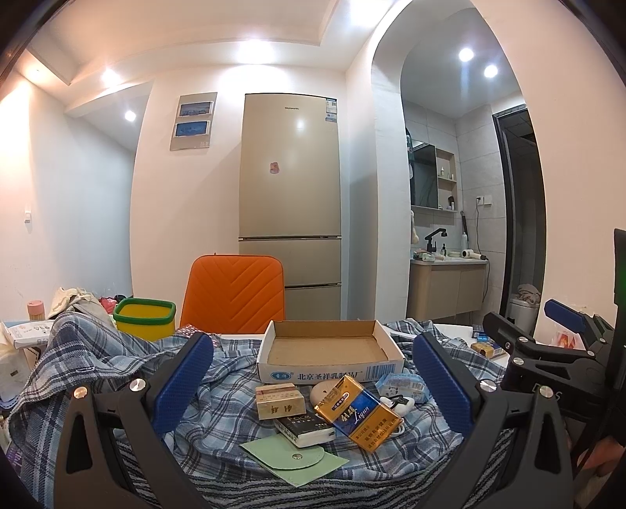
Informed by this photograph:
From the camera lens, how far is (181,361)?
84mm

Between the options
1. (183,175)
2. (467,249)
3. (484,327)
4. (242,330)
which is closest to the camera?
(484,327)

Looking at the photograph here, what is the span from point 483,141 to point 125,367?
261.6cm

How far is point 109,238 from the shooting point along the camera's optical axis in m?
2.386

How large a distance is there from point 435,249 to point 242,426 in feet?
6.761

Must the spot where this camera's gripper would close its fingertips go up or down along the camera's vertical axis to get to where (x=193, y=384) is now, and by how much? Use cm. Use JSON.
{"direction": "down", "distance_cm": 1.8}

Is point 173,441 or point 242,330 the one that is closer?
point 173,441

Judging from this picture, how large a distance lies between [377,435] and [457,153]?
2.630m

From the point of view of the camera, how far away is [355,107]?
153.4 cm

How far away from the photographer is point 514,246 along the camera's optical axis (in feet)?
5.021

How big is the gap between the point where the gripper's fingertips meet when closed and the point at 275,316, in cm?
60.5

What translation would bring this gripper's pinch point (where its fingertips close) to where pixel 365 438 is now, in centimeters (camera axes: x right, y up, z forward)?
(5.7, -15.3, 7.5)

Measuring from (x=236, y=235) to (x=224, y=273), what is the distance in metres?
0.931

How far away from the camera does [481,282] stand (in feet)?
5.308

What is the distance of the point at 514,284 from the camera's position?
64.72 inches

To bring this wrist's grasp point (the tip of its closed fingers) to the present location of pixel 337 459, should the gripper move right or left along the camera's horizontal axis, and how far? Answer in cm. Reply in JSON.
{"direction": "right", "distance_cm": 2.4}

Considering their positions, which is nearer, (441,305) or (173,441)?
(173,441)

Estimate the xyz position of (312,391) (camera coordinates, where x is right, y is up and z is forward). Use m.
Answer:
(-0.001, -0.185, 0.316)

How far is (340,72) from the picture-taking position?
1.637 meters

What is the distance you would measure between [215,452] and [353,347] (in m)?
0.360

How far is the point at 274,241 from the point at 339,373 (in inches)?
35.45

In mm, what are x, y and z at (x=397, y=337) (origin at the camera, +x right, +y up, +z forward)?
(185, -161, 490)

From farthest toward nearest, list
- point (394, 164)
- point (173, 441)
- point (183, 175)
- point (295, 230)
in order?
point (183, 175), point (394, 164), point (295, 230), point (173, 441)

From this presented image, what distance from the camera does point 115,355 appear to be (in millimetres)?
168

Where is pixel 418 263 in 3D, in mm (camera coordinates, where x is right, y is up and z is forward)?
(691, 8, 1470)

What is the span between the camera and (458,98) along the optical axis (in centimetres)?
154.8

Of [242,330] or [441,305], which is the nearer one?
[242,330]
